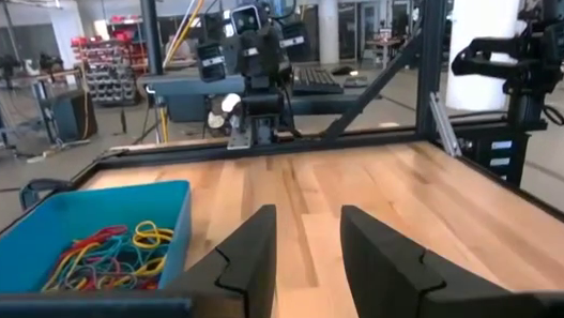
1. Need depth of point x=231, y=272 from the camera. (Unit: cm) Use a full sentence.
In camera coordinates, point x=231, y=272 has a depth of 6.4 cm.
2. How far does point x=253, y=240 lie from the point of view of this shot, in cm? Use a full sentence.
Point x=253, y=240 is at a depth of 7.9 cm.
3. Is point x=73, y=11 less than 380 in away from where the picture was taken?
Yep
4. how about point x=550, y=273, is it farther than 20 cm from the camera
Yep
